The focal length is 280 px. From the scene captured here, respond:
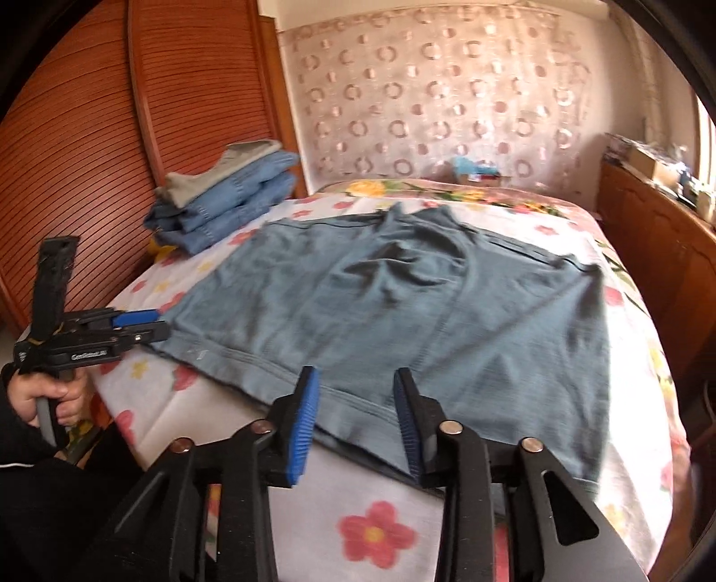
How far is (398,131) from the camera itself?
1.803 meters

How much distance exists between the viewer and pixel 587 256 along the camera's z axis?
0.205m

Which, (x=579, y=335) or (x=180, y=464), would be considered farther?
(x=579, y=335)

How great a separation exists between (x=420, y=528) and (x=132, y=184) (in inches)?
40.59

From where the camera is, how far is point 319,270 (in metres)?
0.233

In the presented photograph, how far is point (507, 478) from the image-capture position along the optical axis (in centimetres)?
6.1

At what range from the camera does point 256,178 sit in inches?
15.37

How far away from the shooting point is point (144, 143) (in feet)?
1.922

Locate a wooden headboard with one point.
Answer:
(89, 179)

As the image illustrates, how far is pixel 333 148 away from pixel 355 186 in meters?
0.979

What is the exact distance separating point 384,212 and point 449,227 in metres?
0.084

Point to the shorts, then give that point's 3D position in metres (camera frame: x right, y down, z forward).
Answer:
[402, 304], at (0.031, -0.002, 0.184)

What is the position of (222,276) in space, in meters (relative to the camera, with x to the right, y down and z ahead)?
(-0.140, -0.033, 0.266)

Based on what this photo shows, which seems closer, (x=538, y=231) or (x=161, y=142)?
(x=538, y=231)

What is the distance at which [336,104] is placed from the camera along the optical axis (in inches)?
70.34

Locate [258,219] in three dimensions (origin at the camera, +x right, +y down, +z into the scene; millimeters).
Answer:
(-154, -141, 404)

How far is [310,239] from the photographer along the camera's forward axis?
281mm

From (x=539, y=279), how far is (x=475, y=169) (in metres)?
1.921

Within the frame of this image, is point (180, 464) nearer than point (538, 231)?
Yes
